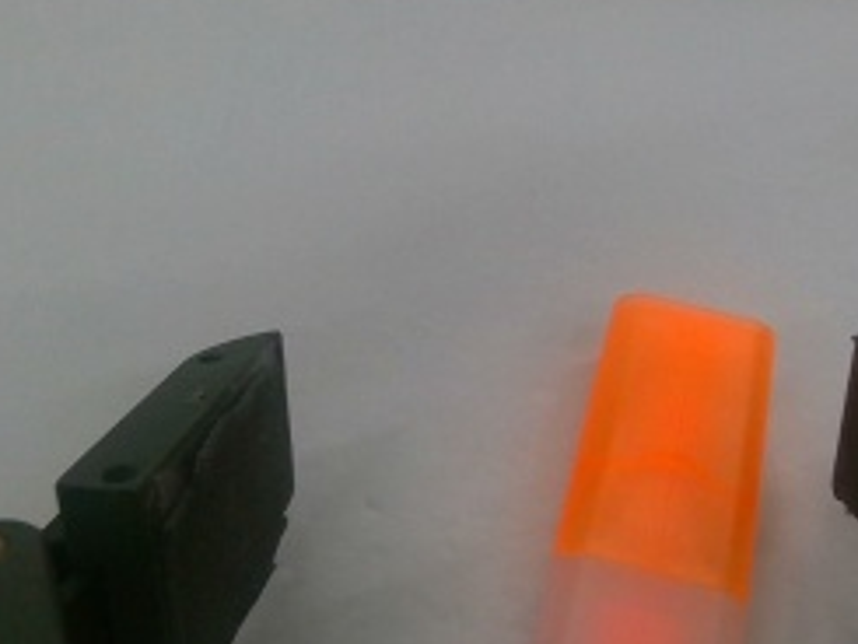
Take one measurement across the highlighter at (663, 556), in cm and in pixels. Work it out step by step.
Real size ~ 2.4 cm
Endpoints: (557, 537), (750, 572)
Size in the image = sqrt((750 - 557)**2 + (572 - 537)**2) = 196 px
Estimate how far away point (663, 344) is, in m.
0.11
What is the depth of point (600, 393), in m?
0.10
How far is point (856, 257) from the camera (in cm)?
13.5
